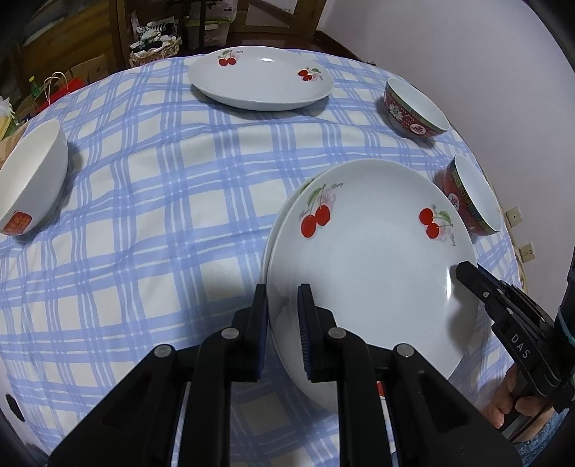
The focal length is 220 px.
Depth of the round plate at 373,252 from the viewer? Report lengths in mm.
164 millimetres
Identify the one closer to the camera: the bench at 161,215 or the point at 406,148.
the bench at 161,215
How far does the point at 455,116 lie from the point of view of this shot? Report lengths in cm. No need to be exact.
79 centimetres
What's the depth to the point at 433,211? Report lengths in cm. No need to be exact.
16 centimetres
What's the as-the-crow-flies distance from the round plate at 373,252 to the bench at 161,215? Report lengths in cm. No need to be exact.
17 centimetres
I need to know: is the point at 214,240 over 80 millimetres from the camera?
yes
